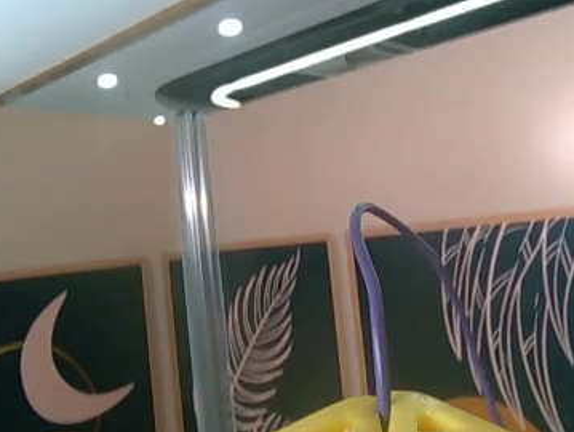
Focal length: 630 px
Camera distance of pixel (139, 208), in centimetres?
Answer: About 92.7cm.
Tell me the distance from the camera to pixel (490, 277). Report lengths in centimetres.
Answer: About 65.9cm.
What is the depth value of pixel (154, 340), in centimetres?
Answer: About 92.6cm.
Tell me the distance from the viewpoint to pixel (109, 216). Report lengths in centimetres.
Answer: About 89.6cm.
How far into the scene is pixel (24, 178), counting from the camera, in centimetres?
Answer: About 82.1cm.
How far is pixel (24, 178) from pixel (109, 216), in centimetres?
Answer: About 12.0cm.
Say which is more distant from the camera: pixel (128, 325) or pixel (515, 250).
Answer: Pixel (128, 325).
Find the distance between pixel (139, 208) and pixel (515, 250). Report lengths in centimetres.
Answer: About 53.2cm.
